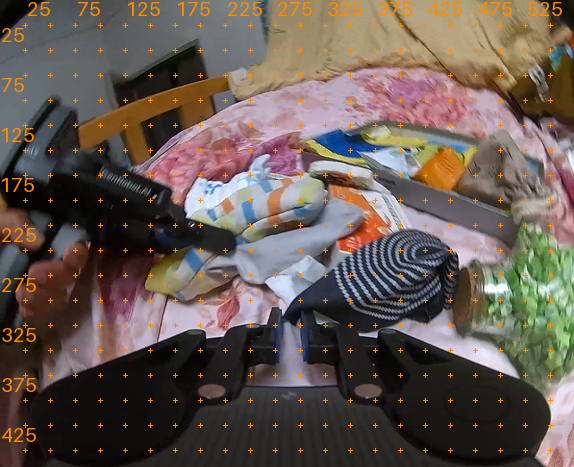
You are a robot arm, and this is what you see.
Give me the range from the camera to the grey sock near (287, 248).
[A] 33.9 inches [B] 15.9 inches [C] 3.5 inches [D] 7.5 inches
D
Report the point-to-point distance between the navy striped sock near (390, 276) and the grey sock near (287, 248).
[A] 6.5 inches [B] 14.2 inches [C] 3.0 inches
C
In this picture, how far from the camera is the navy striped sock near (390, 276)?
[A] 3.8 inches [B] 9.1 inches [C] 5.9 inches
C
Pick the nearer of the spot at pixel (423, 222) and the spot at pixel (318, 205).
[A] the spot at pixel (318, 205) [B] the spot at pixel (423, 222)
A
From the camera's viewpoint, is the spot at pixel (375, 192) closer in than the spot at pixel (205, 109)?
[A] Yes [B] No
A
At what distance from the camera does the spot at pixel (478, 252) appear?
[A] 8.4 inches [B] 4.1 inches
A
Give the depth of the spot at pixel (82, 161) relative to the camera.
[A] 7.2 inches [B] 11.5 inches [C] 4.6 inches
C
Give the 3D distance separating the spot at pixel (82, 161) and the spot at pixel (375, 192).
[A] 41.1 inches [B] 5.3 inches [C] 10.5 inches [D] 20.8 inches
C
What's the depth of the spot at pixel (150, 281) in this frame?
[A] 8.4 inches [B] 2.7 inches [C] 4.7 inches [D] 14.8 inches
A
